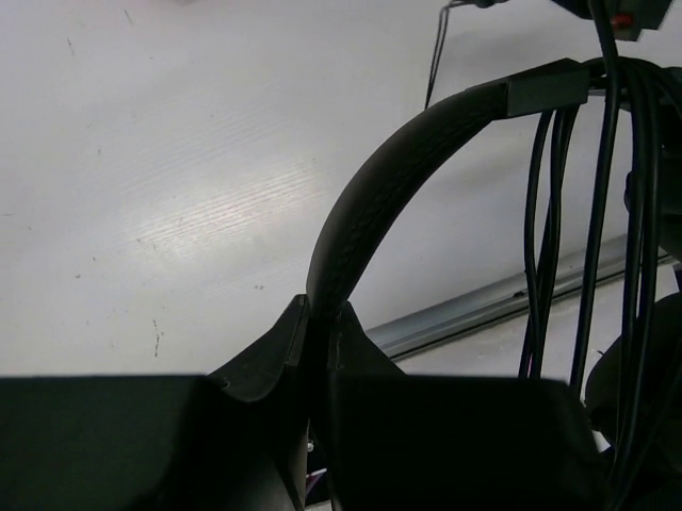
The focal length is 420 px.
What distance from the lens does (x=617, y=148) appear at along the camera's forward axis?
42.5 cm

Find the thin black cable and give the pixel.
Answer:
(541, 245)

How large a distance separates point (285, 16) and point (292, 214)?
0.636 ft

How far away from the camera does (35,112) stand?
1.356 feet

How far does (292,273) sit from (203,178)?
0.132m

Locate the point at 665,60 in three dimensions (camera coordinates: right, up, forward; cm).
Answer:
(32.6, 20.1, 41.7)

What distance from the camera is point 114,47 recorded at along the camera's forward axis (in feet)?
1.338

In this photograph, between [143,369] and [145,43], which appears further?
[143,369]

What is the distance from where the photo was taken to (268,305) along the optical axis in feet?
1.445

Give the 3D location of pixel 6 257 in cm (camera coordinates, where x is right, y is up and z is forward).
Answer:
(-34.7, 0.2, 42.9)

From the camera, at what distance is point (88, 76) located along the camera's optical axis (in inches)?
16.17

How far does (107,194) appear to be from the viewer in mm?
424

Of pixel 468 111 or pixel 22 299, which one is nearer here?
pixel 468 111

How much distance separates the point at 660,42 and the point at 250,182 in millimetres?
434

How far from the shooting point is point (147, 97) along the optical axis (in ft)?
1.359

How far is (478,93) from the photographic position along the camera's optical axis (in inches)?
4.28

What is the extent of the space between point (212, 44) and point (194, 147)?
0.336ft
